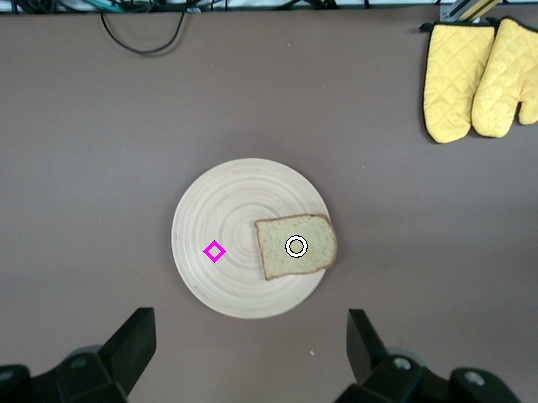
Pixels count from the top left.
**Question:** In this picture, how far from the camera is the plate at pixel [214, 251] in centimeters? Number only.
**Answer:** 64

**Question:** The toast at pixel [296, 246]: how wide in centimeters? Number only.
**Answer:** 15

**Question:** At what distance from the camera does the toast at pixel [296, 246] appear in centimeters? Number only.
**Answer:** 62

